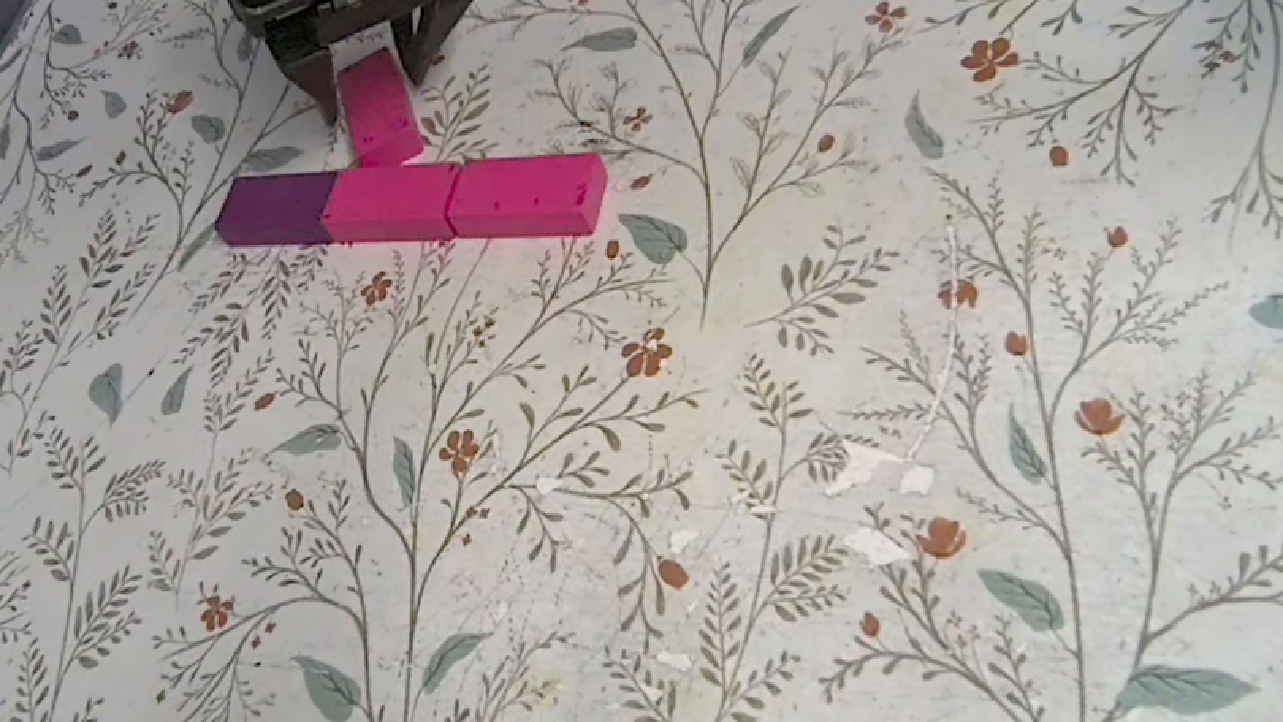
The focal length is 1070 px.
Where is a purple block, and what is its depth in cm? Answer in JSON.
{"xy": [276, 206], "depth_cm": 47.3}
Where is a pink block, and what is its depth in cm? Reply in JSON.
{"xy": [518, 192], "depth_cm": 42.3}
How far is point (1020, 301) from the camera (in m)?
0.338
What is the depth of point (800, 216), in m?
0.385
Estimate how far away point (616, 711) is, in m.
0.319
